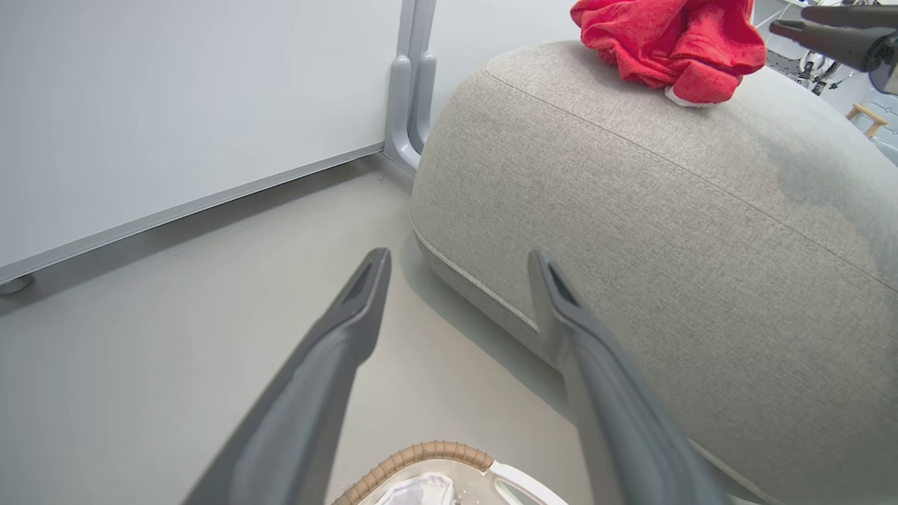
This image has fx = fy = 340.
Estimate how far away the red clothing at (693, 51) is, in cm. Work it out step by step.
Physical size ~ 14.1 cm
Edge pixels: (597, 51), (765, 51)
Size in pixels = 765 - 597 = 168 px
Distance from the camera = focal length * physical size / size in pixels = 340 * 14.1 / 168 = 28.5 cm
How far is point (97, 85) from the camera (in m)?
0.312
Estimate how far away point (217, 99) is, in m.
0.407
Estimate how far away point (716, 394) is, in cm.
28.8
